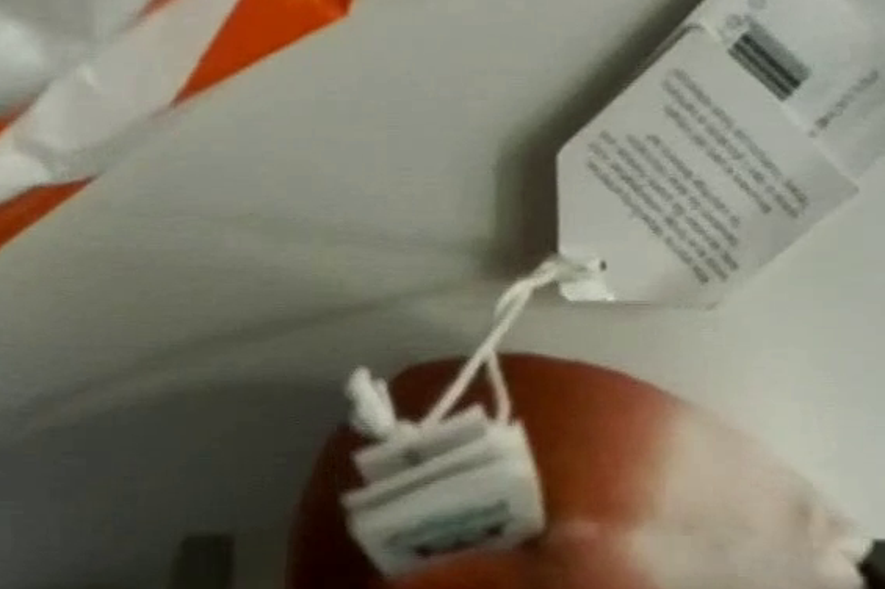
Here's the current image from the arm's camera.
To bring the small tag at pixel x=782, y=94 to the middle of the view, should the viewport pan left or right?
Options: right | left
right
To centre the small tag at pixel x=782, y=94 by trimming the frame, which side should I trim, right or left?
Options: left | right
left
